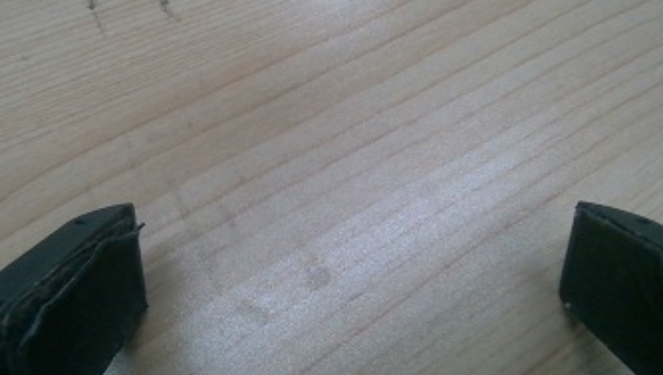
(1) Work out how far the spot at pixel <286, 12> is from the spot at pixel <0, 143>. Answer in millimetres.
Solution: roughly 91 millimetres
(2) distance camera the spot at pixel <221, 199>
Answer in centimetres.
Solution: roughly 10.7 centimetres
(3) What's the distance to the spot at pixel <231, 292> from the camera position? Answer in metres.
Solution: roughly 0.097 metres
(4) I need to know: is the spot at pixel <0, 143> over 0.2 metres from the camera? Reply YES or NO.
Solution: NO
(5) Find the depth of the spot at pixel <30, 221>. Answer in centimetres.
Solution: roughly 10.2 centimetres
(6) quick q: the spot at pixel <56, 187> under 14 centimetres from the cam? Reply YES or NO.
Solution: YES
